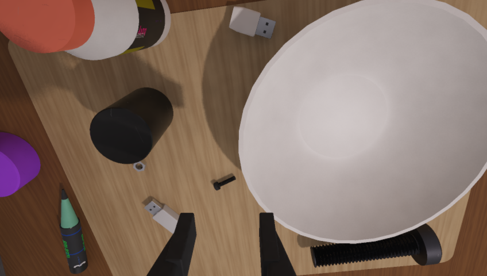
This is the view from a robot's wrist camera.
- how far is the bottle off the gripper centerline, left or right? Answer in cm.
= 5.2 left
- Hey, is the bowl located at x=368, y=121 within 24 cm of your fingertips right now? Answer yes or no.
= Yes
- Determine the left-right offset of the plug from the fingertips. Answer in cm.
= 6.9 left
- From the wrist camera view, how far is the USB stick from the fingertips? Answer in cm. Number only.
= 13.2
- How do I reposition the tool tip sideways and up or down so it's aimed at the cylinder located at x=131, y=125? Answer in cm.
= 6.1 left / 3.0 up
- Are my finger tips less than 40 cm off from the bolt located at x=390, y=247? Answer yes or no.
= Yes
